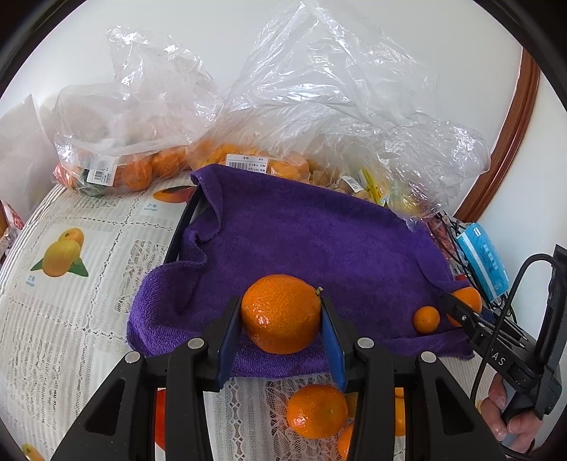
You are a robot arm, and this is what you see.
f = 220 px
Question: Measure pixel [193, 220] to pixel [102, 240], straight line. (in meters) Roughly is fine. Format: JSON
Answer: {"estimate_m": 0.10}

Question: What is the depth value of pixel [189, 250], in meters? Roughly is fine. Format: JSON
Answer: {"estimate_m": 0.17}

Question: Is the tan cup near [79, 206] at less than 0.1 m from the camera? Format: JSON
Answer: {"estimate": null}

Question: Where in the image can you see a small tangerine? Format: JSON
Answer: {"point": [426, 318]}

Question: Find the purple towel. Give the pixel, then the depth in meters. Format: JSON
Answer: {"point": [300, 242], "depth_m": 0.24}

